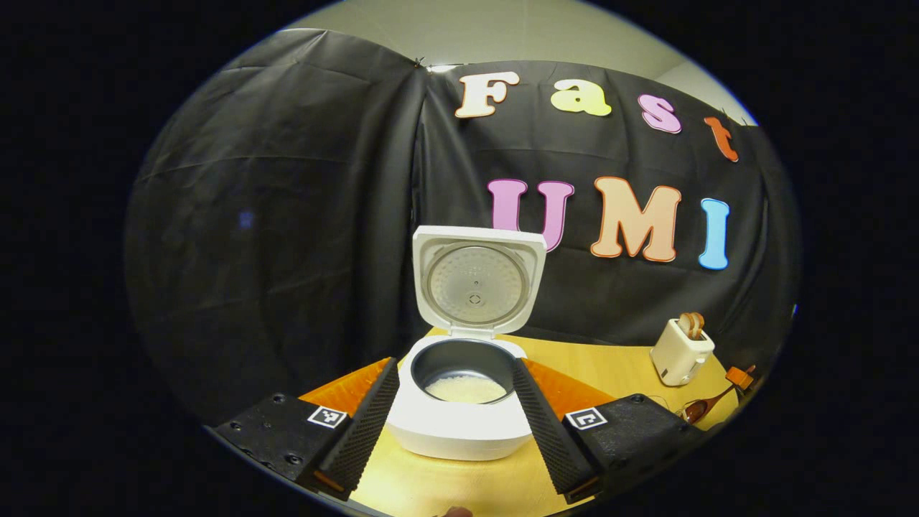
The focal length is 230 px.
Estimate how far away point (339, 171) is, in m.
0.544
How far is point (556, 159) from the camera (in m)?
0.639
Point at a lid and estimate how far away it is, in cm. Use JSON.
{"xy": [477, 263], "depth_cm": 38.4}
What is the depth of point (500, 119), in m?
0.685
